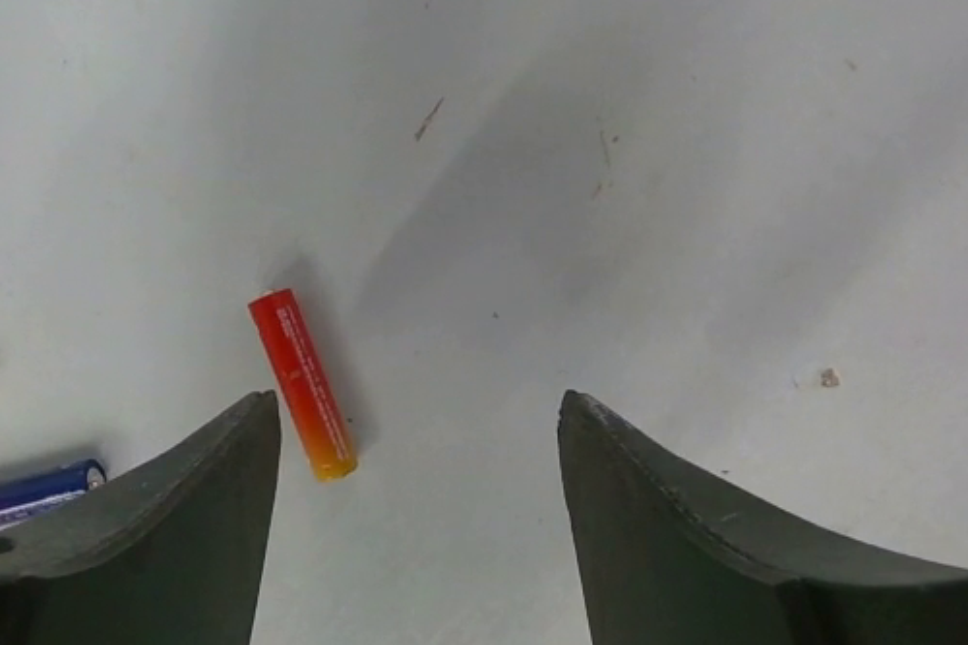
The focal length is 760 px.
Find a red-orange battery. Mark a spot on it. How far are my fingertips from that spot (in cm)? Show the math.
Where the fingertips would meet: pixel (416, 410), depth ≈ 14.9 cm
Red-orange battery: pixel (279, 318), depth ≈ 16.4 cm
Ahead = object depth - fingertip depth = 16.4 - 14.9 = 1.5 cm
Right of the fingertips ≈ -3.0 cm
Down from the fingertips ≈ -1.8 cm
Total distance = √(ahead² + right² + down²) = √(1.5² + (-3.0)² + (-1.8)²) = 3.8 cm
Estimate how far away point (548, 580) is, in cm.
17.3
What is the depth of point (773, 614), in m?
0.06
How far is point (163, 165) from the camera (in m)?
0.17
